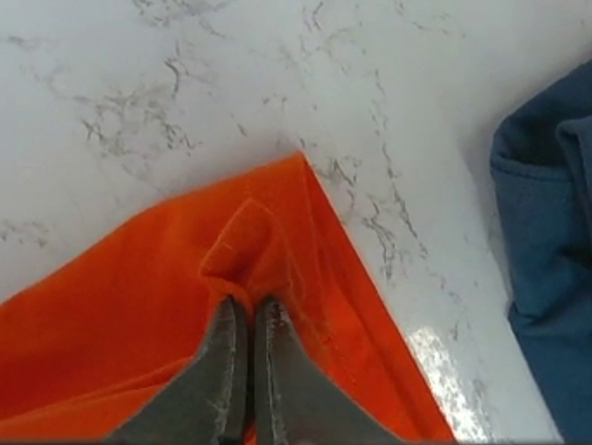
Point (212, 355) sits 0.109 meters from the camera.
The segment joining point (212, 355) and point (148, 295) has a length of 0.117 meters.
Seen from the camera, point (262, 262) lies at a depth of 0.146 meters.
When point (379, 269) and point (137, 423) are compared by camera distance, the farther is point (379, 269).
